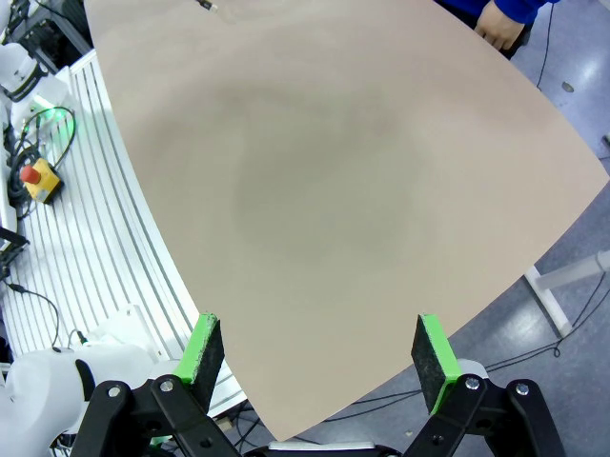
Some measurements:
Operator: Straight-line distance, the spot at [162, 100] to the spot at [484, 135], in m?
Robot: 0.495 metres
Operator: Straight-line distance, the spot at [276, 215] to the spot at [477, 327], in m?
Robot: 1.067 metres
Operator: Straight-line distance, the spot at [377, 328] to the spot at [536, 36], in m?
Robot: 2.170 metres
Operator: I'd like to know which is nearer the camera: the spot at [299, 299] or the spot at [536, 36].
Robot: the spot at [299, 299]
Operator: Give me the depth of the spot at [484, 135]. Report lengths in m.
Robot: 0.414 metres
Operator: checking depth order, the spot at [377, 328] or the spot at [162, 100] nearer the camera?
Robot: the spot at [377, 328]
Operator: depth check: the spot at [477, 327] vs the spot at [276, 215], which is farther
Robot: the spot at [477, 327]
